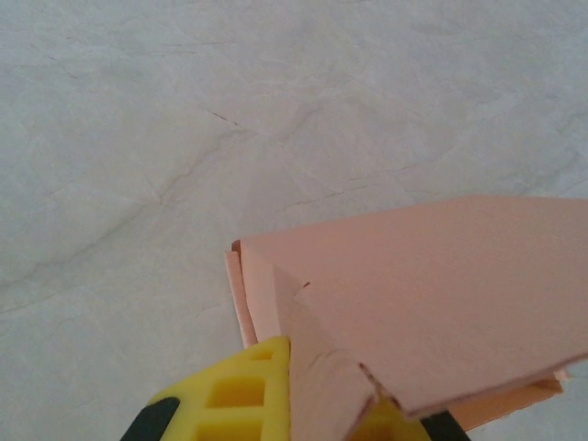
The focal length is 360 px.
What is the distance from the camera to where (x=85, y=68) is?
0.22 m

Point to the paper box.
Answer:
(432,303)

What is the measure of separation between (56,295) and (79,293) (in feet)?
0.04

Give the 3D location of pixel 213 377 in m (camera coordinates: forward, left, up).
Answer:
(0.070, 0.015, -0.030)

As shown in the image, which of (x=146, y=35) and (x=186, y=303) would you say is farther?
(x=146, y=35)

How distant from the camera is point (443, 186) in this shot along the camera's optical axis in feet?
0.82

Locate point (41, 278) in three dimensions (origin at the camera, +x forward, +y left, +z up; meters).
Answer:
(0.185, 0.128, -0.030)

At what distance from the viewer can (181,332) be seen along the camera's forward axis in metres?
0.19

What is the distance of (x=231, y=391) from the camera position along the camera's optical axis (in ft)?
0.23

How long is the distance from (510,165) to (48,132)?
31.3 cm

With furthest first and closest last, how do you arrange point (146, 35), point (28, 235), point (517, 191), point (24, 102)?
point (517, 191)
point (146, 35)
point (24, 102)
point (28, 235)

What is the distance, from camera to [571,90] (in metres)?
0.31

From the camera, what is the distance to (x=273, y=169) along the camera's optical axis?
0.753 ft

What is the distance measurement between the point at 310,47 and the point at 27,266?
0.23 metres

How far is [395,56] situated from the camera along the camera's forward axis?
0.913ft

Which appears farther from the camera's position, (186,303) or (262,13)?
(262,13)

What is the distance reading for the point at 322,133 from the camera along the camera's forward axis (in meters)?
0.24

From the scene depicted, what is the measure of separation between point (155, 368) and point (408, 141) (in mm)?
216
